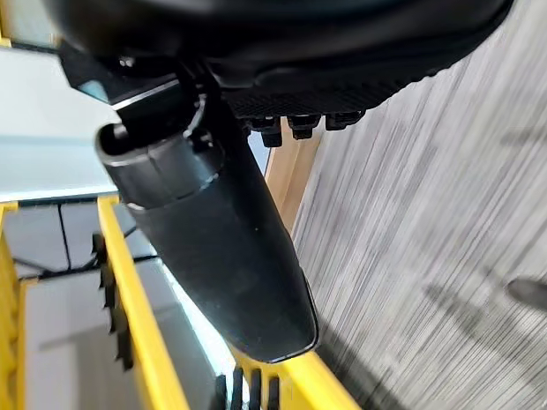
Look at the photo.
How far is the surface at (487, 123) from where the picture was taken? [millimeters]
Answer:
570 millimeters
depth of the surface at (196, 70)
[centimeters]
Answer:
5.8 centimeters
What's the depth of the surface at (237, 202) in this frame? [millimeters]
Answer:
71 millimeters
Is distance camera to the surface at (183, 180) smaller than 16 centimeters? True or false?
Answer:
True
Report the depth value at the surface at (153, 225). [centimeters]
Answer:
6.9 centimeters
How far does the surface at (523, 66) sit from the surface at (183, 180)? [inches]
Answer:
28.6 inches
